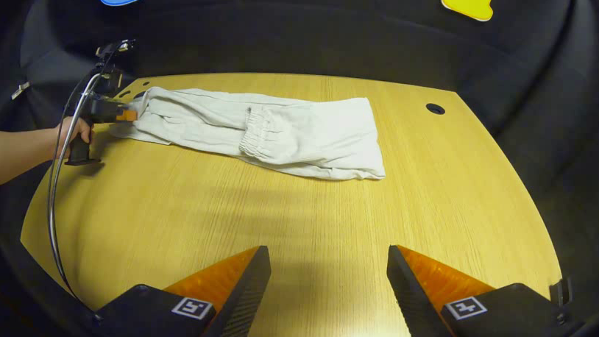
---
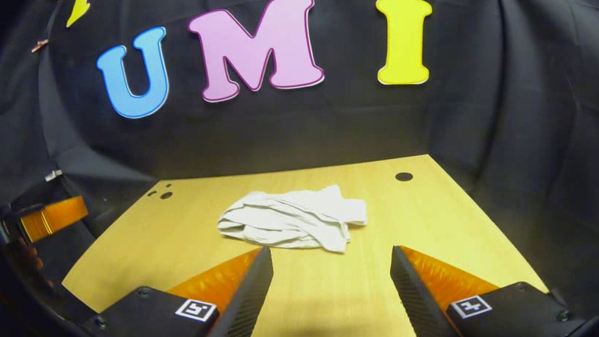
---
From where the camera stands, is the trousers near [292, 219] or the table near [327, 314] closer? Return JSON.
{"value": "table"}
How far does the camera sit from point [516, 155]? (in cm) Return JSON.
{"value_cm": 50.8}
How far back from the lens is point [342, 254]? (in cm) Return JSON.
{"value_cm": 45.0}
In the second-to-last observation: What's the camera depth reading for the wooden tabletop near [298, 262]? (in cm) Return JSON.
{"value_cm": 28.5}
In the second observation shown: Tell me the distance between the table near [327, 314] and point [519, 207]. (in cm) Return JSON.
{"value_cm": 72.6}
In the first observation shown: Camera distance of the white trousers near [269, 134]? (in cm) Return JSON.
{"value_cm": 39.9}
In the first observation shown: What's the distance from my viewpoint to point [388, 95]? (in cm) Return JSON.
{"value_cm": 56.7}
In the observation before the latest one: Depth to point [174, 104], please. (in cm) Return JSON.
{"value_cm": 47.1}
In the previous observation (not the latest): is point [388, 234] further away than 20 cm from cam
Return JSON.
{"value": true}
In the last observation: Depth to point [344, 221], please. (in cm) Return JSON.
{"value_cm": 50.3}
